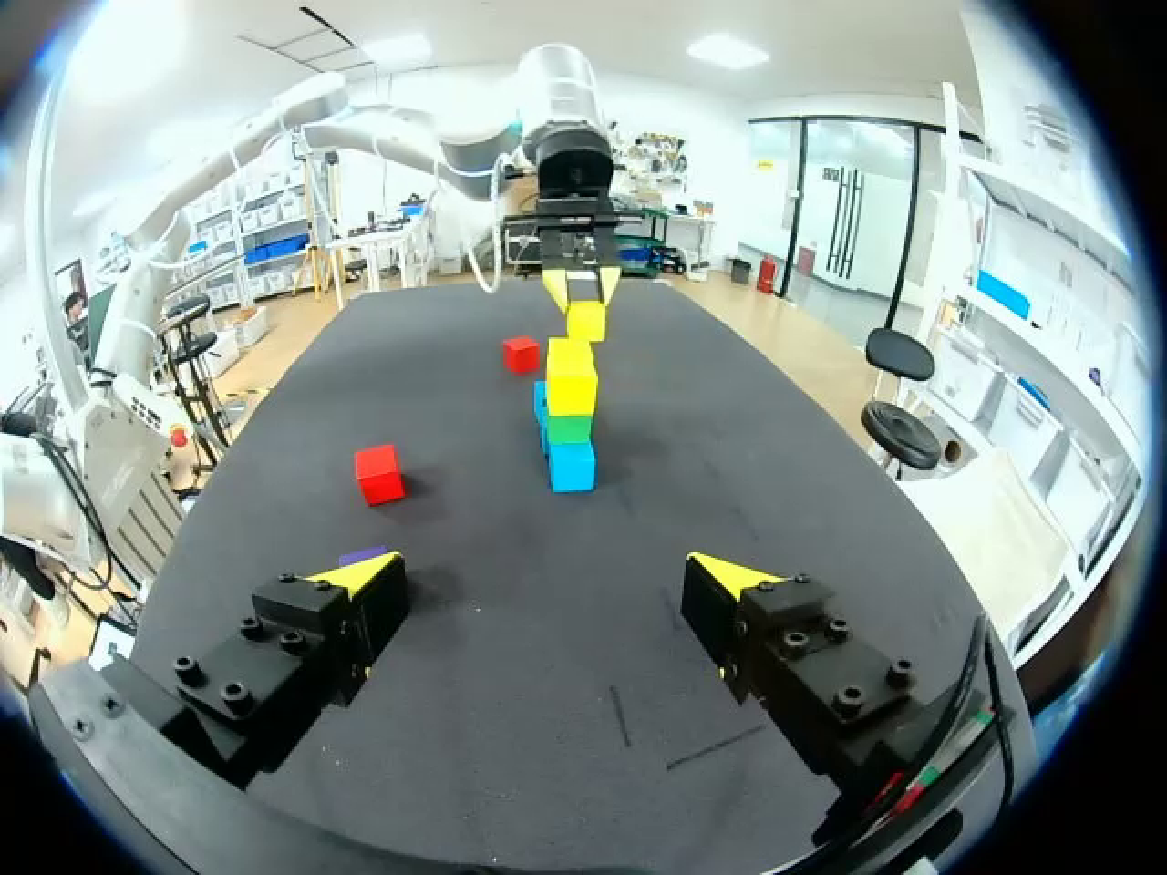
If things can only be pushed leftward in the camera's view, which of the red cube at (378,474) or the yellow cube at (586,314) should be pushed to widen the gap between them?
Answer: The red cube.
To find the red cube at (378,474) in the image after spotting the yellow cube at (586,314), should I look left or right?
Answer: Left.
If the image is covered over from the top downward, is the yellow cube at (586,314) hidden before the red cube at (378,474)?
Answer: Yes.
